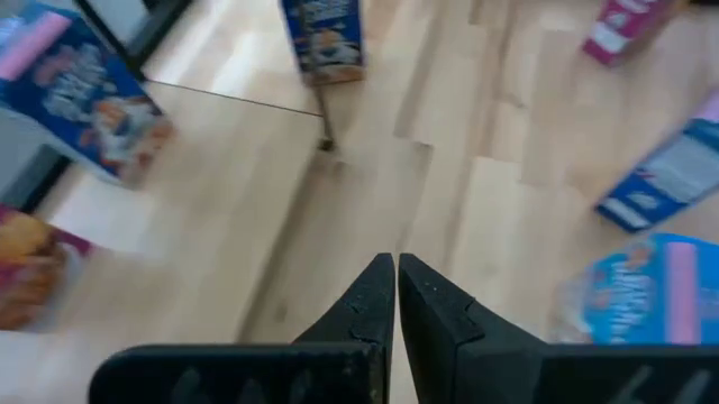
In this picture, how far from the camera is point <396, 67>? 416 millimetres.
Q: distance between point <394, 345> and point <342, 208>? 131 millimetres.
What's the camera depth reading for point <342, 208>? 346 millimetres.
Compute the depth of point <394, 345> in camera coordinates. 293 millimetres.
